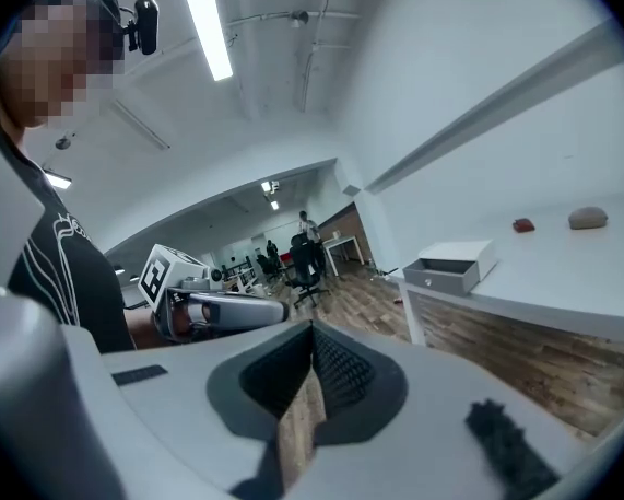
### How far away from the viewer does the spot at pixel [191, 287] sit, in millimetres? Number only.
166

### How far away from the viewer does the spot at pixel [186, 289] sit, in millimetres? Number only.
158

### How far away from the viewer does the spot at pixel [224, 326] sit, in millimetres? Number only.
155

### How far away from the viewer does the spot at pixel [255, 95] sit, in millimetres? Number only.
1632

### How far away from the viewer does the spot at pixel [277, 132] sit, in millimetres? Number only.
2156

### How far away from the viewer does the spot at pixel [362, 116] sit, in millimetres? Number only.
1577

